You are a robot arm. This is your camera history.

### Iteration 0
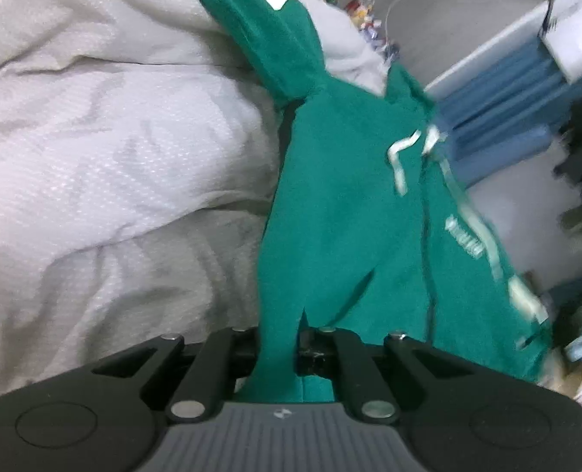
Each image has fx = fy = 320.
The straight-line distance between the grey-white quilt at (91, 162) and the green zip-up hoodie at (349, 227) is 26.4 cm.

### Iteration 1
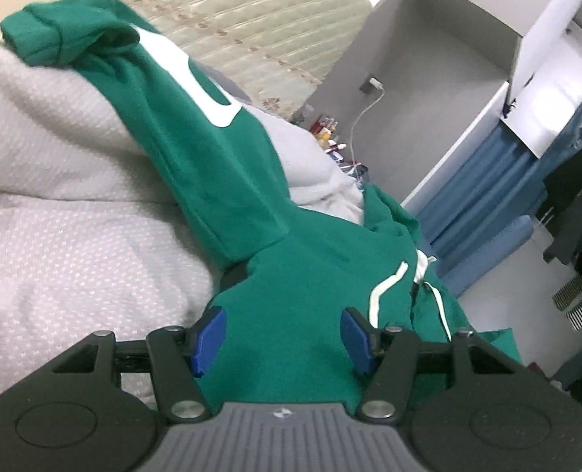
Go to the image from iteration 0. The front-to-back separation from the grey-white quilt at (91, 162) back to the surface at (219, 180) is 9.3 cm.
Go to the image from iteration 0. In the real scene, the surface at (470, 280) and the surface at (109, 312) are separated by 54.7 cm, point to point.
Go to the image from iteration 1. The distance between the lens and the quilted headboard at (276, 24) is 69.5 cm.
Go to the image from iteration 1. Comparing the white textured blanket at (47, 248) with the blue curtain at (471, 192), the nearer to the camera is the white textured blanket.
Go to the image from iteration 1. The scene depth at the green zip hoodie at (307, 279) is 29.9 cm.
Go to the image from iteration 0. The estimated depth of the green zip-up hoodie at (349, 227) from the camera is 34.8 cm.
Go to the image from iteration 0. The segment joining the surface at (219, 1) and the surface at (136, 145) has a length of 19.4 cm.
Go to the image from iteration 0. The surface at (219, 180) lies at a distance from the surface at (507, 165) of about 168.2 cm.
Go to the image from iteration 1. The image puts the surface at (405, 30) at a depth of 111.9 cm.
